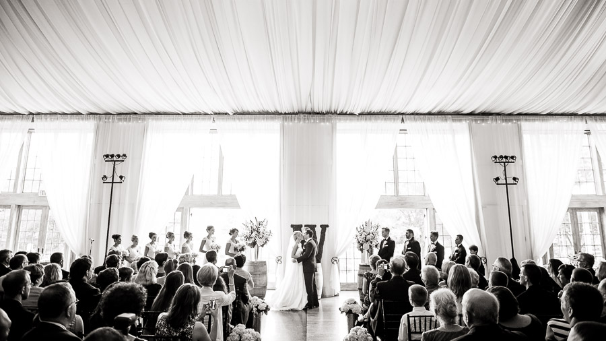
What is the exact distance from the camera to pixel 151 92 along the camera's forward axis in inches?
320

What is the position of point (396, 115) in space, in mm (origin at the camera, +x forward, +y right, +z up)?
(9812, 2444, 1428)

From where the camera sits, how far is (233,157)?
962cm

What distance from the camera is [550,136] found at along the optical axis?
380 inches

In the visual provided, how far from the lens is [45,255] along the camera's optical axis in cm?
980

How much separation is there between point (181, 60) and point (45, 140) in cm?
575

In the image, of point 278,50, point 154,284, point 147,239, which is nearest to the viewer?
point 154,284

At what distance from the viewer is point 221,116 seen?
9.81 meters

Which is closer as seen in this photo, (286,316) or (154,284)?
(154,284)

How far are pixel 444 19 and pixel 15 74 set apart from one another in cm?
769

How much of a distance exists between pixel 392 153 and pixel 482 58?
11.8ft

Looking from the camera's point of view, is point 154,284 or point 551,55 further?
point 551,55

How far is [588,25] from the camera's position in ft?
17.3

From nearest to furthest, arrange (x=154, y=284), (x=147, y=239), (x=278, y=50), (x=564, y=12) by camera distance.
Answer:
(x=154, y=284) < (x=564, y=12) < (x=278, y=50) < (x=147, y=239)

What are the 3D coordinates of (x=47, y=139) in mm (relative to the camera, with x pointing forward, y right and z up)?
(9812, -6649, 815)

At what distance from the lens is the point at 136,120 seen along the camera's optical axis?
991 centimetres

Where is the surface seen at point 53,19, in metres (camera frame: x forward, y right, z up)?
(5.24, -3.47, 2.10)

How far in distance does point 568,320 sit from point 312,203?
7.18 meters

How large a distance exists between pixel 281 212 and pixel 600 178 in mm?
8505

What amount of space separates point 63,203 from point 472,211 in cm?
1020

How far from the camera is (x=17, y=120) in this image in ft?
32.7

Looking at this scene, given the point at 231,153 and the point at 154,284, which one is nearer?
the point at 154,284

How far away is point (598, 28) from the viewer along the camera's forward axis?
17.6 ft
